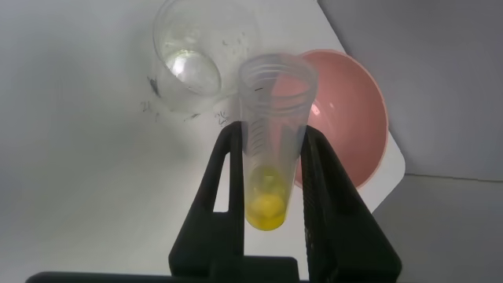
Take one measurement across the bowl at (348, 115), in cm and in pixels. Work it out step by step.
True size: about 14.2 cm
Edges: (304, 53), (382, 156)
Apparent size = sqrt((382 - 304)^2 + (156 - 53)^2) = 129 px
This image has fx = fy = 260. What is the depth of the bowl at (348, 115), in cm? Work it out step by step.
Depth = focal length * true size / apparent size = 260 * 14.2 / 129 = 28.6 cm
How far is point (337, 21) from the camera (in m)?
0.34
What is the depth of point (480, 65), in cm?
24.9
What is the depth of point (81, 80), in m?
0.24
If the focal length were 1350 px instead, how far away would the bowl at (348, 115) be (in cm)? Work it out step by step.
Depth = focal length * true size / apparent size = 1350 * 14.2 / 129 = 148.6 cm
